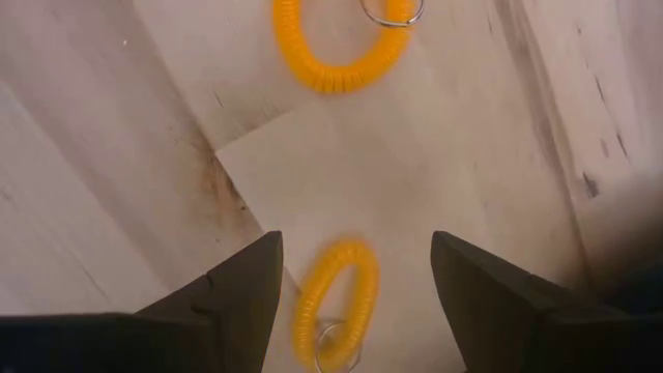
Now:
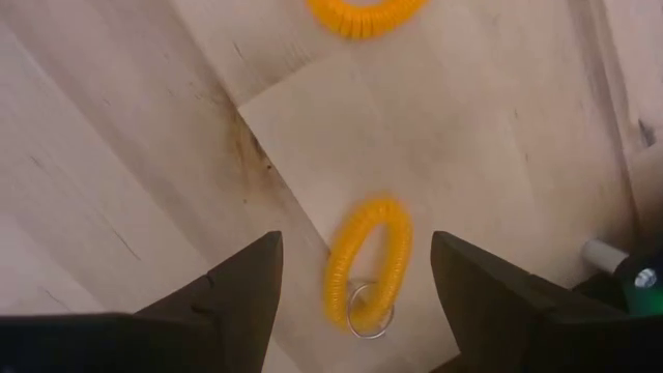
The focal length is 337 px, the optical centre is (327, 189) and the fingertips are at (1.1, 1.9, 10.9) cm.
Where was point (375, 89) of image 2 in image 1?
[346, 139]
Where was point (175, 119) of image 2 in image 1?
[153, 161]
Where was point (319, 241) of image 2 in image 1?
[290, 282]
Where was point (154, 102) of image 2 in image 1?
[134, 143]
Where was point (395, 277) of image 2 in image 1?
[362, 317]
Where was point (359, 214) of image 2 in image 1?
[329, 255]
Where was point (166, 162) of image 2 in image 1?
[141, 201]
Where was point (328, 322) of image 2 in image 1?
[297, 362]
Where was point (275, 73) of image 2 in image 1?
[252, 120]
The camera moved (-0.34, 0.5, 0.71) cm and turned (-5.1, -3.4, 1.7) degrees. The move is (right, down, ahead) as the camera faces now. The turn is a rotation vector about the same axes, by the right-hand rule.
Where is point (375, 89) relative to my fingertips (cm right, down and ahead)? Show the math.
Match in image 1: (346, 139)
Lens distortion: small
With the camera's turn undone = (346, 139) rotated by (5.1, 3.4, -1.7) degrees = (365, 107)
Shift in y = 107 - 89 = 18 px
Pixels from centre = 107 - 189 = -82 px
Depth = (focal length · move down - pixels from centre · move ahead) / shift = (337 · 0.5 - (-82) · 0.71) / 18 = (168.5 - (-58.22)) / 18 = 226.72 / 18 = 12.6 cm
Right of the camera = (x - centre x) · depth / focal length = (375 - 327) · 12.6 / 337 = 1.8 cm
Down from the camera = (y - centre y) · depth / focal length = (89 - 189) · 12.6 / 337 = -3.7 cm
From the fingertips = (right, down, depth) - fingertips = (1.8, -3.7, 12.6) - (1.1, 1.9, 10.9) = (0.7, -5.6, 1.7) cm
Would the fingertips close on that exact spot? no
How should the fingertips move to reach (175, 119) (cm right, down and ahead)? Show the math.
Match in image 1: (153, 161)
Lens distortion: small
With the camera's turn undone = (153, 161) rotated by (5.1, 3.4, -1.7) degrees = (175, 137)
Shift in y = 137 - 119 = 18 px
Pixels from centre = 137 - 189 = -52 px
Depth = (focal length · move down - pixels from centre · move ahead) / shift = (337 · 0.5 - (-52) · 0.71) / 18 = (168.5 - (-36.92)) / 18 = 205.42 / 18 = 11.4 cm
Right of the camera = (x - centre x) · depth / focal length = (175 - 327) · 11.4 / 337 = -5.1 cm
Down from the camera = (y - centre y) · depth / focal length = (119 - 189) · 11.4 / 337 = -2.4 cm
From the fingertips = (right, down, depth) - fingertips = (-5.1, -2.4, 11.4) - (1.1, 1.9, 10.9) = (-6.2, -4.3, 0.5) cm
Would the fingertips close on that exact spot? no
